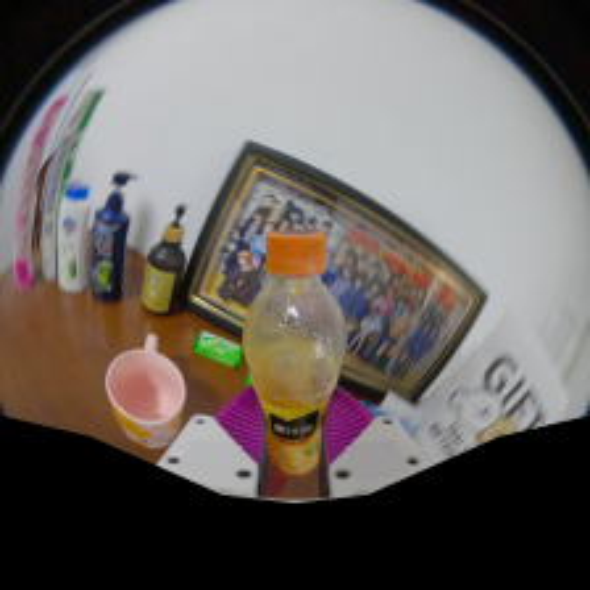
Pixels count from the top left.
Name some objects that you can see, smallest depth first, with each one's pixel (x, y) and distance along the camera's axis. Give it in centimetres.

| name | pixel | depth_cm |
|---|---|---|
| pink mug | [146, 393] | 23.2 |
| dark blue pump bottle | [109, 227] | 26.1 |
| dark brown pump bottle | [164, 267] | 33.7 |
| green packet | [209, 346] | 37.3 |
| framed group photo | [404, 306] | 43.5 |

